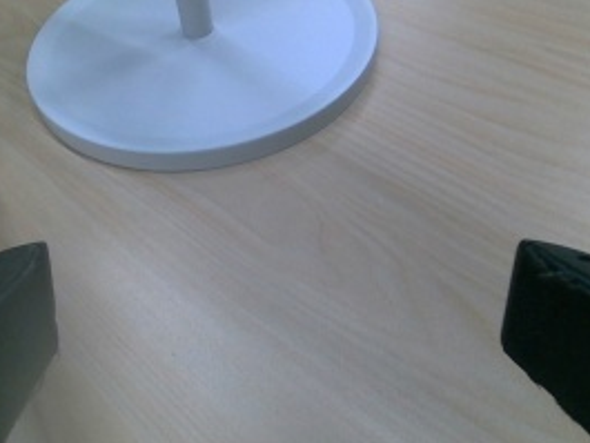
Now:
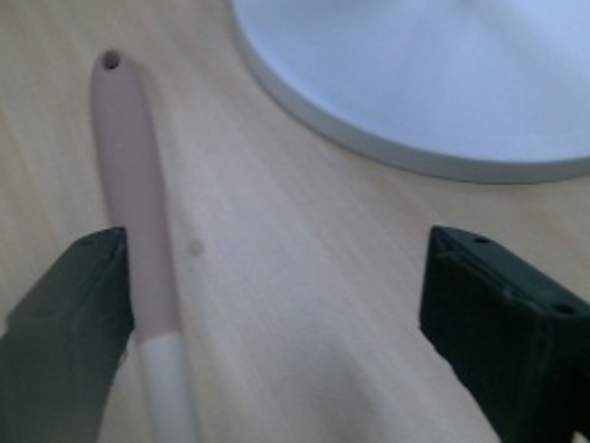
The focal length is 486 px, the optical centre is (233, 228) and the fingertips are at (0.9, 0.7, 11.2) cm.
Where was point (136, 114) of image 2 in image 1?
out of view
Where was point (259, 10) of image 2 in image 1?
[53, 90]
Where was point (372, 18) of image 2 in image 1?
[136, 75]
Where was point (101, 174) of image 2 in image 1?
out of view
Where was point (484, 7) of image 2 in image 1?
[214, 50]
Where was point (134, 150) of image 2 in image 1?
out of view
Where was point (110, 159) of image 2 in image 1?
out of view
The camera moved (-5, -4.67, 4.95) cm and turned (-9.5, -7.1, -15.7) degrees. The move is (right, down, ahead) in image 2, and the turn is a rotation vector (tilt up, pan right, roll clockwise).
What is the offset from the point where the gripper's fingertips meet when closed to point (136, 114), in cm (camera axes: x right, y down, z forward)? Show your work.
Match in image 1: out of view, so can't triangulate
Estimated depth ≈ 18.7 cm
Right of the camera = (x − centre x) × depth / focal length = (136 − 233) × 18.7 / 486 = -3.7 cm
Down from the camera = (y − centre y) × depth / focal length = (114 − 228) × 18.7 / 486 = -4.4 cm
Offset = (right, down, depth) − fingertips = (-3.7, -4.4, 18.7) − (0.9, 0.7, 11.2) = (-4.6, -5.1, 7.5) cm
Would the fingertips close on that exact spot? no
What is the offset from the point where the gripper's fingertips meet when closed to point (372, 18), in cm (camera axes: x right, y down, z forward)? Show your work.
Match in image 1: (136, 75)
Lens distortion: small
Without the rotation = (136, 75) rotated by (9.5, 7.1, 15.7) degrees = (251, -30)
Disparity in x = 251 − 372 = -121 px
Pixels from centre = 251 − 233 = 18 px
Depth = (focal length × move right − pixels from centre × move ahead) / disparity = (486 × (-5) − 18 × 4.95) / (-121) = (-2430 − 89.1) / (-121) = -2519.1 / (-121) = 20.8 cm
Right of the camera = (x − centre x) × depth / focal length = (372 − 233) × 20.8 / 486 = 5.9 cm
Down from the camera = (y − centre y) × depth / focal length = (18 − 228) × 20.8 / 486 = -9.0 cm
Offset = (right, down, depth) − fingertips = (5.9, -9.0, 20.8) − (0.9, 0.7, 11.2) = (5.0, -9.7, 9.6) cm
Would the fingertips close on that exact spot? no
